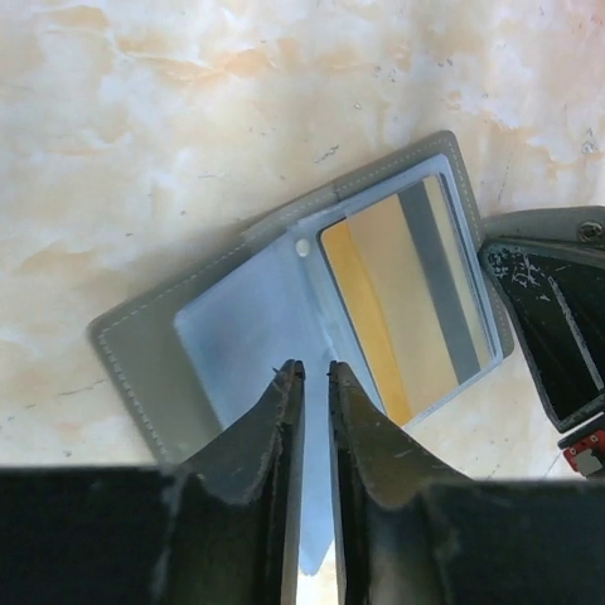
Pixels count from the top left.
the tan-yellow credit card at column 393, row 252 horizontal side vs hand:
right
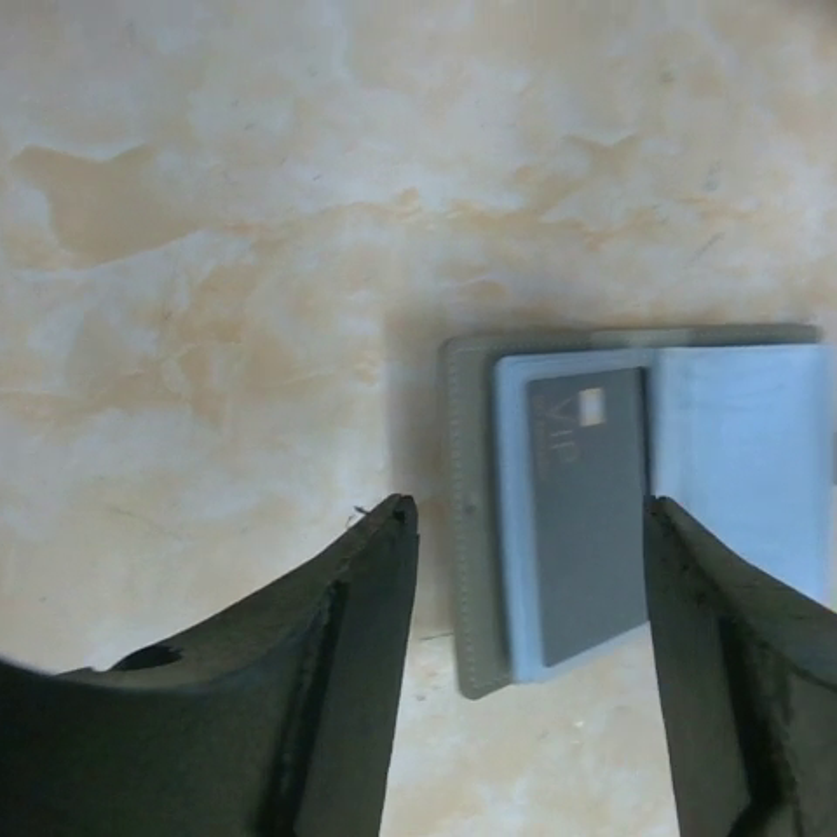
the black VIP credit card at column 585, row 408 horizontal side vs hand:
right
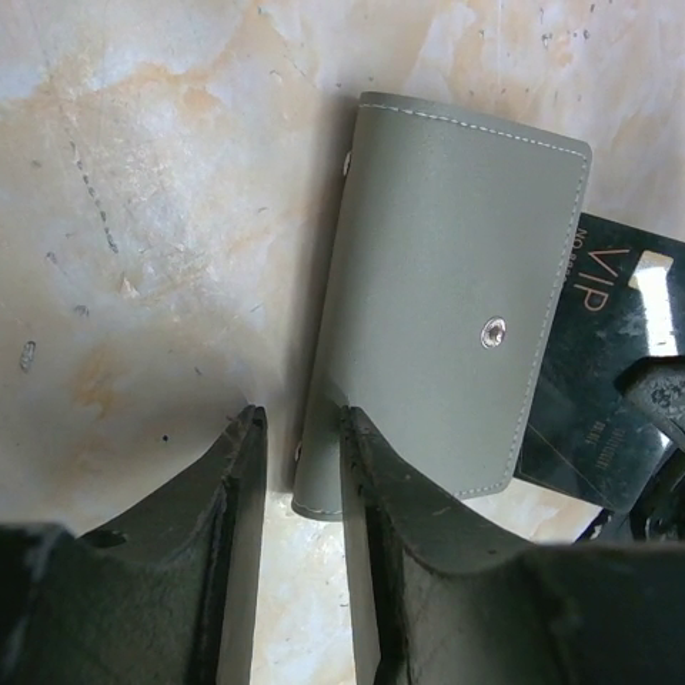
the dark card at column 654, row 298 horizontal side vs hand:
right
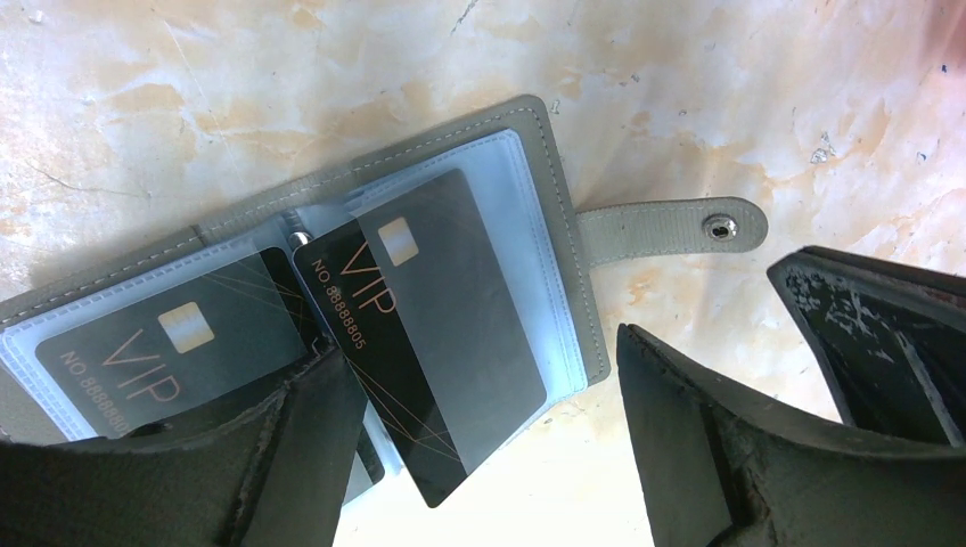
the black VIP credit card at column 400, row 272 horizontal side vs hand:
left
